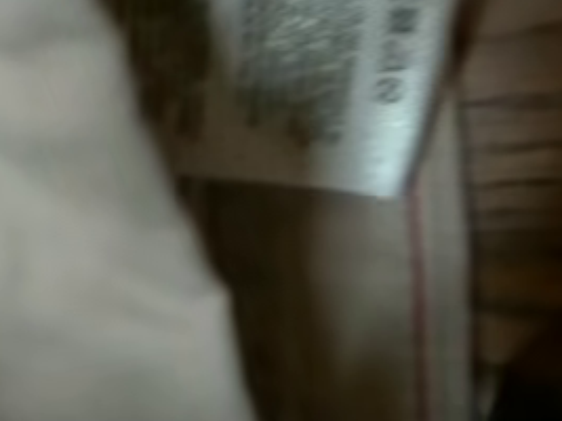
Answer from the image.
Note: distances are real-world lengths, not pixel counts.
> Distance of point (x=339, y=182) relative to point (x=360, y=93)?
Around 0.013 m, point to point.
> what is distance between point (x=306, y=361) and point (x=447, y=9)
Roughly 0.057 m in a straight line.
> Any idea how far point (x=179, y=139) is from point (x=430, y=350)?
0.048 m
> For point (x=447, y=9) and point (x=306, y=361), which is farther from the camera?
Point (x=306, y=361) is more distant.
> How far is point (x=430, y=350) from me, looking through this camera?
Estimated at 0.107 m.
